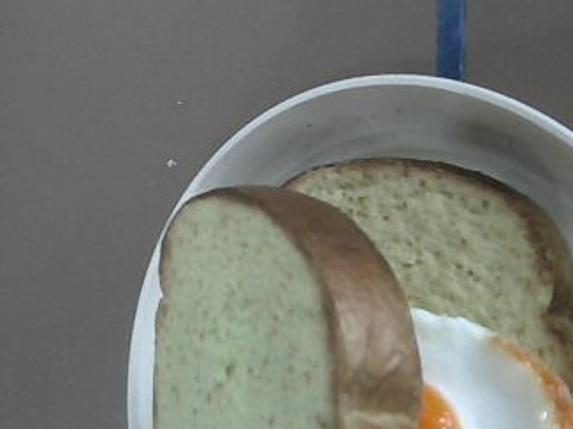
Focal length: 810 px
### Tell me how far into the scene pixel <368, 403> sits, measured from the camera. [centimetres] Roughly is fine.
About 15 cm from the camera.

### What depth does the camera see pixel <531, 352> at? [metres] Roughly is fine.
Close to 0.21 m.

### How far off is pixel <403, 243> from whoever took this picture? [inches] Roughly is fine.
Its depth is about 9 in.

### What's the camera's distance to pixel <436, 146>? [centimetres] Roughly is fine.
It's about 24 cm away.

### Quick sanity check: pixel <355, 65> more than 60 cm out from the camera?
No.

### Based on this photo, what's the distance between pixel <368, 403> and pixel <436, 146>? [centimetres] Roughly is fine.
They're about 11 cm apart.

